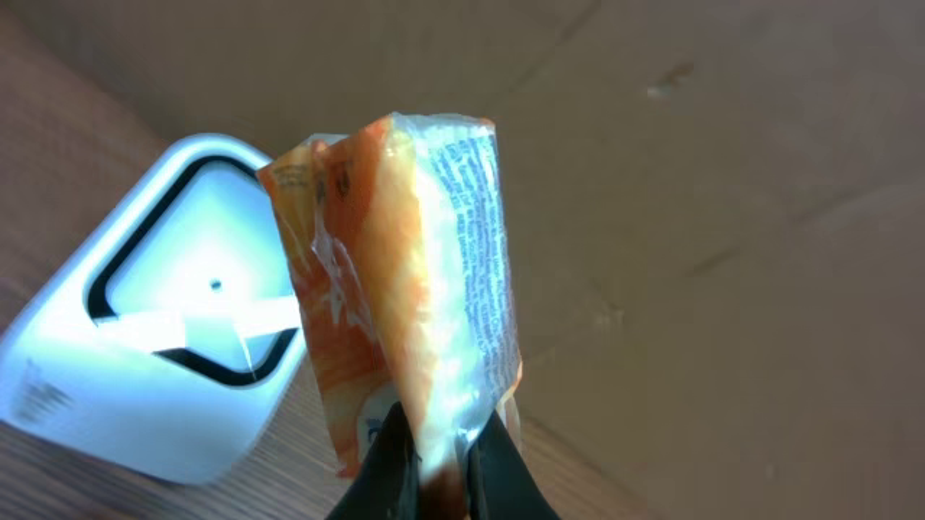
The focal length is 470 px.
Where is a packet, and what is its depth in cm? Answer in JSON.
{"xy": [386, 194], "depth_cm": 7.0}
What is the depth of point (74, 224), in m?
0.23
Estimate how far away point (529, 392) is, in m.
0.37
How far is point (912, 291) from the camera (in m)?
0.23
